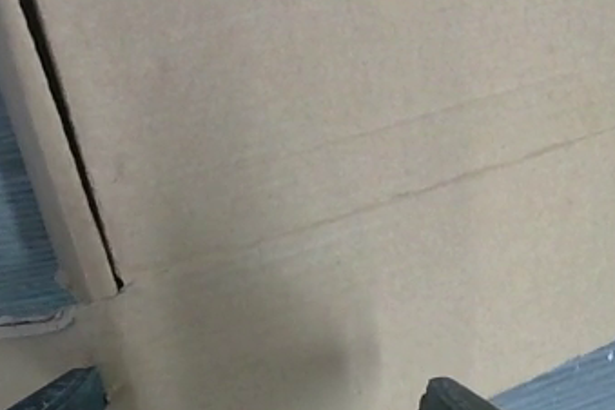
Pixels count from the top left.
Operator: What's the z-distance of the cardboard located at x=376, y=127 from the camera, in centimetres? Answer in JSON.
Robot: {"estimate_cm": 15.9}
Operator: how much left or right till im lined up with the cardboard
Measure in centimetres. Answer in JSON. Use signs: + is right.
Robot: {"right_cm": 2.7}
